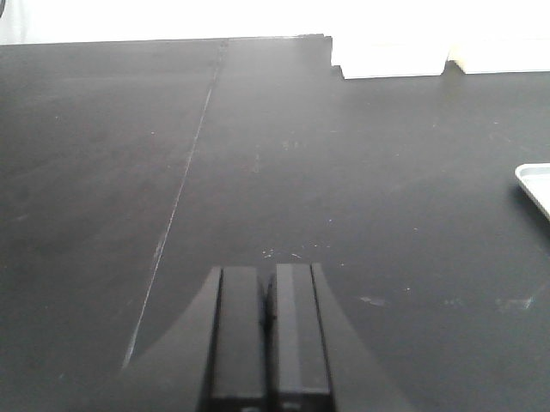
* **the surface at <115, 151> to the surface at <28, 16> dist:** 46.0 cm
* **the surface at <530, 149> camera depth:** 41.5 cm
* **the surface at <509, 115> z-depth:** 47.2 cm
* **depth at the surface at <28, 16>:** 73.7 cm
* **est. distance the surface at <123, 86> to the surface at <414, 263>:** 46.3 cm
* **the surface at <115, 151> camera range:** 44.9 cm
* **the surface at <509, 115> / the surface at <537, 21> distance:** 22.3 cm
